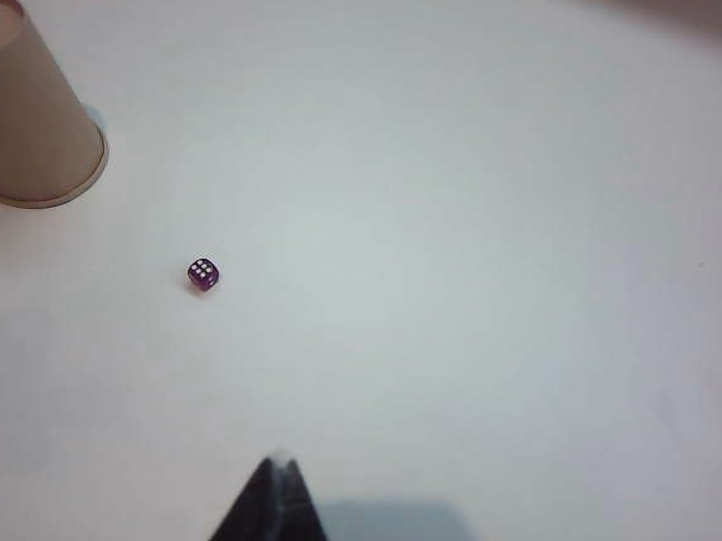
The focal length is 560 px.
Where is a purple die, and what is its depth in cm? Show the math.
Pixel: (203, 272)
Edges: (192, 262), (215, 285)
Span in pixels = √((215 - 192)² + (285 - 262)²) = 33 px
True span ≈ 1.7 cm
Distance = focal length · true span / span in pixels = 560 · 1.7 / 33 = 28.8 cm
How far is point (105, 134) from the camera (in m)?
0.35
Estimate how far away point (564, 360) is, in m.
0.29
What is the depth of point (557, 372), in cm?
28.4
